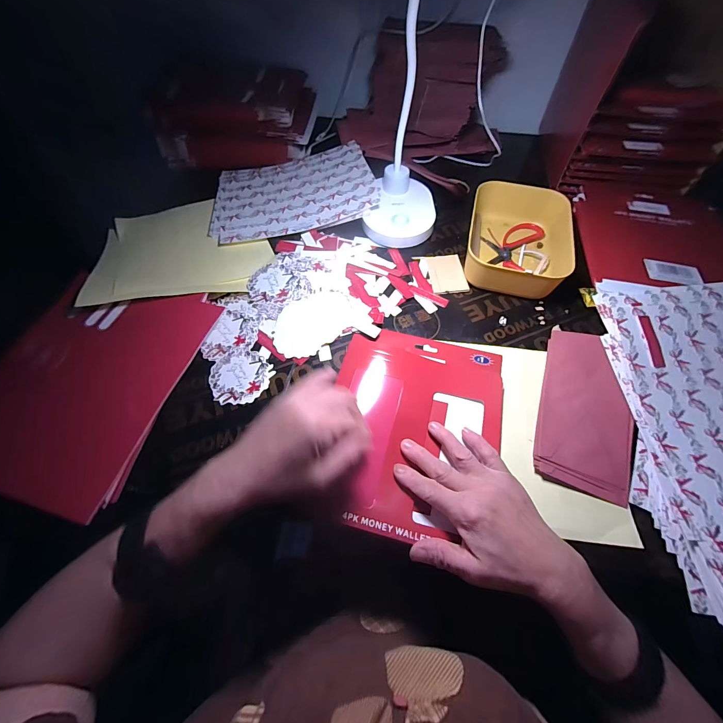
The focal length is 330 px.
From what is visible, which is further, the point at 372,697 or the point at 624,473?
the point at 624,473

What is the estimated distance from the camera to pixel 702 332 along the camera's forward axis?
0.37 metres

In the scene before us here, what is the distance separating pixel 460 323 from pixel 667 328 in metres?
0.23

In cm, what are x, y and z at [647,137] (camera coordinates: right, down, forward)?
(44.5, -34.8, 48.7)

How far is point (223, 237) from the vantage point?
0.53 m

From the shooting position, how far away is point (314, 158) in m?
0.61

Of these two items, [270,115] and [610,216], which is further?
[270,115]

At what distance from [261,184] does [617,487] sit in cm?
68.1

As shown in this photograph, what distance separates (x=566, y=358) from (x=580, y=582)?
23.5 cm

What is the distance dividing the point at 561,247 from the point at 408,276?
0.23 metres

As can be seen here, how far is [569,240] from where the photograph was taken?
0.45 m

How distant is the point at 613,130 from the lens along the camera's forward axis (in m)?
0.49

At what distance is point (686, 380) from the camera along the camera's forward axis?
348 mm

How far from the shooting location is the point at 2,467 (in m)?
0.35

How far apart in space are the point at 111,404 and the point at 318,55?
0.74 meters

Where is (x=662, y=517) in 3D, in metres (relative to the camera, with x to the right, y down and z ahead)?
(0.297, 0.152, 0.317)

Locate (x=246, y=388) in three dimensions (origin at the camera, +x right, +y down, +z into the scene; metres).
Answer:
(-0.137, 0.032, 0.400)

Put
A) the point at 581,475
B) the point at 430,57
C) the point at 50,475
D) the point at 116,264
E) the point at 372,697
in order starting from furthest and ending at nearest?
the point at 430,57 > the point at 116,264 > the point at 50,475 > the point at 581,475 > the point at 372,697

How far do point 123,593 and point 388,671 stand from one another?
205 mm

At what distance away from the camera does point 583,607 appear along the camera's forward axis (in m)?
0.26

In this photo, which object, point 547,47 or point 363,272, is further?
point 547,47

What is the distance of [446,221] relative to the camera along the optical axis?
54.3 centimetres

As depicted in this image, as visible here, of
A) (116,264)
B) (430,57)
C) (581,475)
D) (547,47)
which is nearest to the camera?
(581,475)
